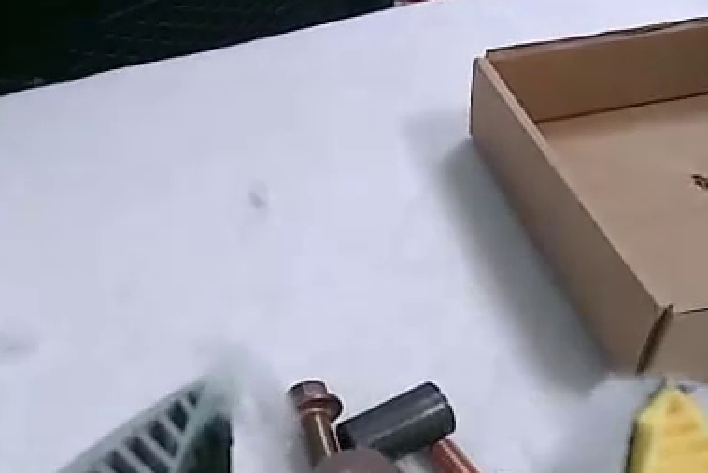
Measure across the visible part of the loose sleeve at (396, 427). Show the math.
Actual size ~ 1.7 cm
Edge pixels: (385, 403), (409, 453)
Size in the image = sqrt((409 - 385)**2 + (453 - 403)**2) = 55 px
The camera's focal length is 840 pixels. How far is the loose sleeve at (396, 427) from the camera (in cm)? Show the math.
Distance from the camera = focal length * actual size / size in the image = 840 * 1.7 / 55 = 26.0 cm
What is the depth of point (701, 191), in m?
0.359
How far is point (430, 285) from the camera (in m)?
0.331
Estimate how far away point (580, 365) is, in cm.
29.8
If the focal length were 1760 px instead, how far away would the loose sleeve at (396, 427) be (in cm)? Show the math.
Distance from the camera = focal length * actual size / size in the image = 1760 * 1.7 / 55 = 54.4 cm
